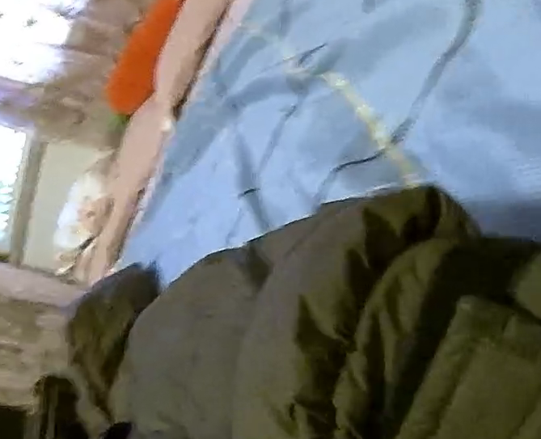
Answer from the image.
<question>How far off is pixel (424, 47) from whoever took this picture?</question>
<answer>10.5 in.</answer>
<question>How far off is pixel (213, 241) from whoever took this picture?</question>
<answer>20.4 in.</answer>
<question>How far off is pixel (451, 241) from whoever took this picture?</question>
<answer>4.4 in.</answer>
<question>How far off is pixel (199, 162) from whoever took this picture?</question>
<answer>28.2 in.</answer>
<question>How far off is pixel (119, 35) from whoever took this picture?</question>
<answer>62.2 in.</answer>
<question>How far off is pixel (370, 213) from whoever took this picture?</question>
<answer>5.2 in.</answer>
